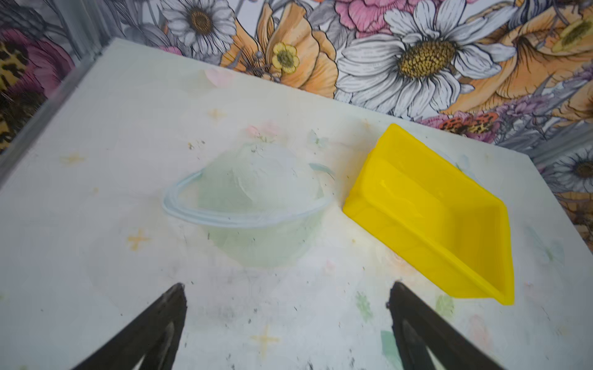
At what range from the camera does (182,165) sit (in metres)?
0.31

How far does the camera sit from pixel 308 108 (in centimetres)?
44.6

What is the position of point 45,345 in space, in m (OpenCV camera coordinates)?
(-0.224, 0.143, 0.190)

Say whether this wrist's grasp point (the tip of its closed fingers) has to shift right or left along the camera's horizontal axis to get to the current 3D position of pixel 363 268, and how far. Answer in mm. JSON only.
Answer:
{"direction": "right", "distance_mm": 112}

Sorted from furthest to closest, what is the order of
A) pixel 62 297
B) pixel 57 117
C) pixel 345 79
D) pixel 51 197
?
pixel 345 79, pixel 57 117, pixel 51 197, pixel 62 297

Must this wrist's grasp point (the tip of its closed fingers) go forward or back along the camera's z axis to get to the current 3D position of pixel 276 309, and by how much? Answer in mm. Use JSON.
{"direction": "forward", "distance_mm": 162}

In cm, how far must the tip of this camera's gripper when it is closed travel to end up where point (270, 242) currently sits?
20.2

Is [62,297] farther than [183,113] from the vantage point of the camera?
No

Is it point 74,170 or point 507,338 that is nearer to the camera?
point 74,170

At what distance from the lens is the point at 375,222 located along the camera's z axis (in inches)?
12.43

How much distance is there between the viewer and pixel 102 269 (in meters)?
0.23

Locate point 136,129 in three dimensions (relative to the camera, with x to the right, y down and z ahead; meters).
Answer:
(-0.230, -0.070, 0.312)

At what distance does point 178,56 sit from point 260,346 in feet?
1.55

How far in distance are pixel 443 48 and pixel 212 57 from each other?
0.47 meters

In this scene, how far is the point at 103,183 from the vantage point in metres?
0.27

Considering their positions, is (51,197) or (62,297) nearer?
(62,297)

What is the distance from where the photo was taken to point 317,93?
1.640 feet

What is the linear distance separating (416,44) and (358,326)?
475 millimetres

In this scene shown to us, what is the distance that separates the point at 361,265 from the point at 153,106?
0.40 m

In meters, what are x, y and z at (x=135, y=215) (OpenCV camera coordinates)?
(-0.192, 0.043, 0.259)

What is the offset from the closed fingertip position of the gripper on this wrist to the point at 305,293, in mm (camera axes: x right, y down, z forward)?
(21, 90, 180)

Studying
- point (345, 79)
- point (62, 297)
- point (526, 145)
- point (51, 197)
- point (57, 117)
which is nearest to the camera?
point (62, 297)

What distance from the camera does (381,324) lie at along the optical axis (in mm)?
284

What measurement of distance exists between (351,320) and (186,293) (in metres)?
0.21

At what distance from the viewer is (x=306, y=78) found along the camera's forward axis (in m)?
0.47

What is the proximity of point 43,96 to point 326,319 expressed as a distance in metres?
0.53

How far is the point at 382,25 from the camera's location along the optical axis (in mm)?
381
